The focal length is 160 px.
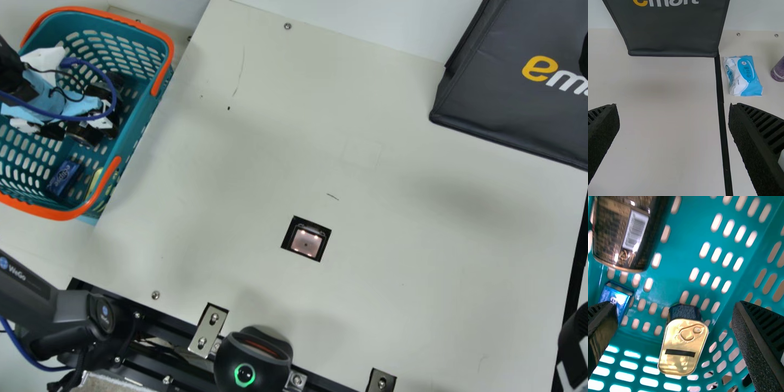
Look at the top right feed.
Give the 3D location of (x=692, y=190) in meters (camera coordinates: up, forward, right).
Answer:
(-0.216, 0.374, 0.016)

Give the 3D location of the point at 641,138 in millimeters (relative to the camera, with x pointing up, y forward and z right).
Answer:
(-108, 423, -118)

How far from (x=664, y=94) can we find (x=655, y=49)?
16.2cm

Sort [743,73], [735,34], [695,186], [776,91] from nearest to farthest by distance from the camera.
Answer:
1. [695,186]
2. [743,73]
3. [776,91]
4. [735,34]

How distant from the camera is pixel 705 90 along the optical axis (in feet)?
1.60

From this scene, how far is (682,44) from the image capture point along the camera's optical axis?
19.67 inches

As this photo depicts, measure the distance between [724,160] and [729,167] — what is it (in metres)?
0.02

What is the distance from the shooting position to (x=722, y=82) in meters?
0.50

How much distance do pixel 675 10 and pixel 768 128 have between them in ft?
1.29

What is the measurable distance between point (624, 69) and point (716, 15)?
12.57 inches

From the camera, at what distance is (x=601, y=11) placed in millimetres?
533

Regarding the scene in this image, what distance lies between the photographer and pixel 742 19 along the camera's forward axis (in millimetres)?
561

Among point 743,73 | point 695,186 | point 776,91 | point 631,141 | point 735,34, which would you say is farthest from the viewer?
point 735,34

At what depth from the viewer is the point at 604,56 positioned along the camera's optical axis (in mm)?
536

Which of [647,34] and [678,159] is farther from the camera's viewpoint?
[647,34]

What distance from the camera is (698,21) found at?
42.2cm

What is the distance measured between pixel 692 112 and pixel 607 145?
36.7cm

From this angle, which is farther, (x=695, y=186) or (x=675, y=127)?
(x=675, y=127)

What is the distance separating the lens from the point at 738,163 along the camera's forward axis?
0.40 m

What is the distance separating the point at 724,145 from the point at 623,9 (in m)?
0.43

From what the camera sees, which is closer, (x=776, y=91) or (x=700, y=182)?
(x=700, y=182)

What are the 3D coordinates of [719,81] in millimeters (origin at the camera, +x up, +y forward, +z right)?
(52, 502, 105)

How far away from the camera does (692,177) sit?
0.39m
